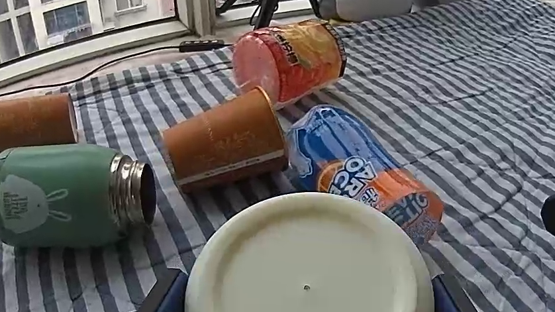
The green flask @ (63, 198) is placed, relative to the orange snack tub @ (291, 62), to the left in this shot.
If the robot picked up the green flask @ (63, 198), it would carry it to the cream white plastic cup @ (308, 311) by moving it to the right in the frame.
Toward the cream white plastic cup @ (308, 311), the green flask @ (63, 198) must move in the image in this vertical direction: down.
